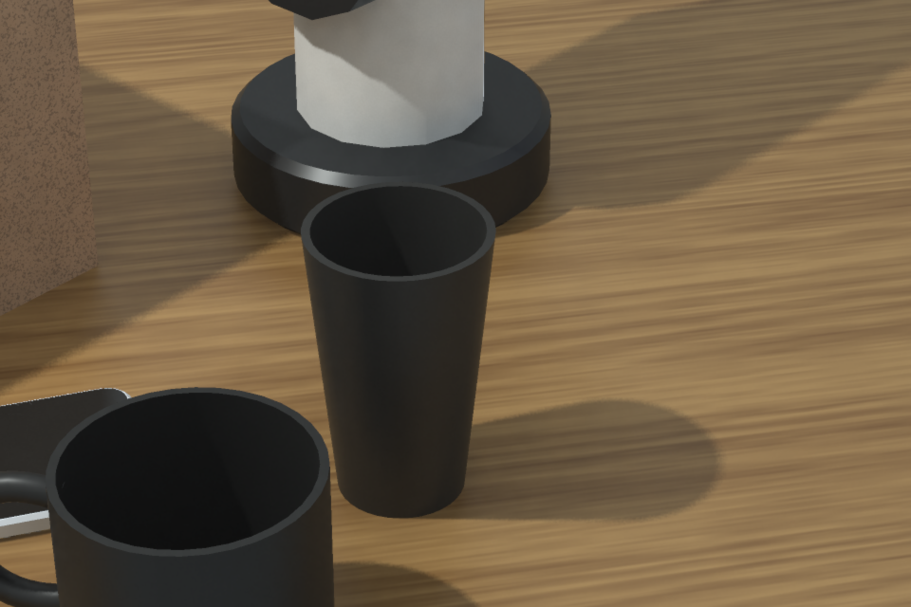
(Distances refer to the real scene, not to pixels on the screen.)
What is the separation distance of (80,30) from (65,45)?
0.825 ft

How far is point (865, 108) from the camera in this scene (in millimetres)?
1058

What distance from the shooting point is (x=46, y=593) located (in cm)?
72.6

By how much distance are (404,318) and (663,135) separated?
32.5 centimetres

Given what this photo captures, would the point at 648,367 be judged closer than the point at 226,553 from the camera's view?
No

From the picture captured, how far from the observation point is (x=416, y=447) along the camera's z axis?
776 millimetres

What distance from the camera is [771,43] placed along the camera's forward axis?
43.94 inches

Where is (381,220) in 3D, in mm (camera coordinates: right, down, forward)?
(-26, -29, 789)

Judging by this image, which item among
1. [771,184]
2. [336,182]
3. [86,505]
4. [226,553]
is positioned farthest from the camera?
[771,184]

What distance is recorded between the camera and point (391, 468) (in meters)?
0.781

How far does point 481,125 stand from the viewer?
3.176 ft

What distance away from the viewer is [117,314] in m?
0.906

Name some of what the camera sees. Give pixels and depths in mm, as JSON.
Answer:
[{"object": "cup", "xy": [399, 338], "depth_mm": 746}]

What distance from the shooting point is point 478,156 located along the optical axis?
0.945m

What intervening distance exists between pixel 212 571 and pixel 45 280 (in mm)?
285

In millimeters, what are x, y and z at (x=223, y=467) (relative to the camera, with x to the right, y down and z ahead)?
(-76, 54, 744)

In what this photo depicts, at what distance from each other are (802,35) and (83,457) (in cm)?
53.2

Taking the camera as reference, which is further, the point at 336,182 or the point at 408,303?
the point at 336,182
